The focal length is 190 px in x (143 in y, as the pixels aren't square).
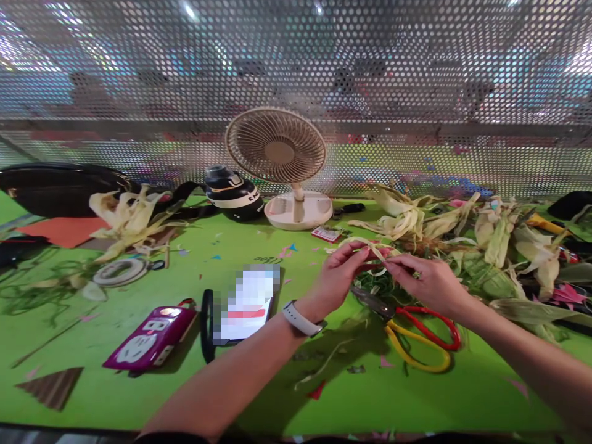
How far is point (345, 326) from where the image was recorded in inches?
12.27

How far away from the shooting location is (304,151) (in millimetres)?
430

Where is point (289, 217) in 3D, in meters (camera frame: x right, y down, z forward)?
(-0.012, -0.018, 0.547)

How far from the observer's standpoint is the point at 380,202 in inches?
19.09

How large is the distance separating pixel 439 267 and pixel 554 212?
0.635 metres

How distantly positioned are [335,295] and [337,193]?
0.478 metres

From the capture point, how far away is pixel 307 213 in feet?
1.781

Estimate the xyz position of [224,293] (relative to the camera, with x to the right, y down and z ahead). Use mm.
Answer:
(-127, 180, 426)

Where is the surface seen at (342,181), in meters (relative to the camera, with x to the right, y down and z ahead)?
(0.157, -0.182, 0.640)

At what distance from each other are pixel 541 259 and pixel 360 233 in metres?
0.393

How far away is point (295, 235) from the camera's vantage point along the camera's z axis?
1.742 ft

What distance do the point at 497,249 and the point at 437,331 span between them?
25.5 centimetres

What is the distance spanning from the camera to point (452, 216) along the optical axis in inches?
16.98

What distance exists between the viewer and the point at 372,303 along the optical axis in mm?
326

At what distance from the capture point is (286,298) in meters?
0.393

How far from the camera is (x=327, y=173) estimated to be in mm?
641

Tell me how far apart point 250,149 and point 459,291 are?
477 millimetres

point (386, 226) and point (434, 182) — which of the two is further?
point (434, 182)

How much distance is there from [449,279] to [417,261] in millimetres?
45
